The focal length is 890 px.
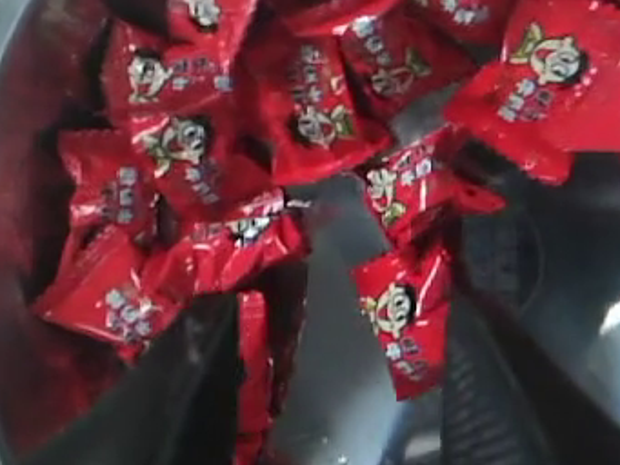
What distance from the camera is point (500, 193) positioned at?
214mm

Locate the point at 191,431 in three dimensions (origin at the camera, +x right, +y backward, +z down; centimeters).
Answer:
(-1.2, -9.4, 2.0)

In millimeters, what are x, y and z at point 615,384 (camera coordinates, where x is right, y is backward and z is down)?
(71, -214, 35)

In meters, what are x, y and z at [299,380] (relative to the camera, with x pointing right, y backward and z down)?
(-0.003, -0.237, 0.038)

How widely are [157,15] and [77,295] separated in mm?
72

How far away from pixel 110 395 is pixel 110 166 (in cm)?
13.8

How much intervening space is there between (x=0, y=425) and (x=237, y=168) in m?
0.08

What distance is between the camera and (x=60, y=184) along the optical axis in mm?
229

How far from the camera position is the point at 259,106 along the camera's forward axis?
215 millimetres

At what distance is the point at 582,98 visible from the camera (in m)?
0.19

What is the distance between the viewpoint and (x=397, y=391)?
215mm

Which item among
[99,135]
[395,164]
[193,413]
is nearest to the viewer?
[193,413]

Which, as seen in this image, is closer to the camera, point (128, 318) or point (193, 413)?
point (193, 413)

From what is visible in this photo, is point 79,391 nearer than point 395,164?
No

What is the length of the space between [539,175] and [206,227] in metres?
0.08

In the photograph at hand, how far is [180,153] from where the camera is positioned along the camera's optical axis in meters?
0.21

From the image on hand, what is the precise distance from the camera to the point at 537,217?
0.21 meters

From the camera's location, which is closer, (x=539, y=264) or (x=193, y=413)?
(x=193, y=413)

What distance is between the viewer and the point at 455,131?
0.20 metres

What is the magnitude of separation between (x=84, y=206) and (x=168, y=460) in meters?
0.15

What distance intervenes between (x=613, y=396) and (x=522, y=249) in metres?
0.04

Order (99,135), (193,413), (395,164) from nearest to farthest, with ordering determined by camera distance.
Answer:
(193,413), (395,164), (99,135)

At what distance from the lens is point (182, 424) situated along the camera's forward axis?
0.294ft
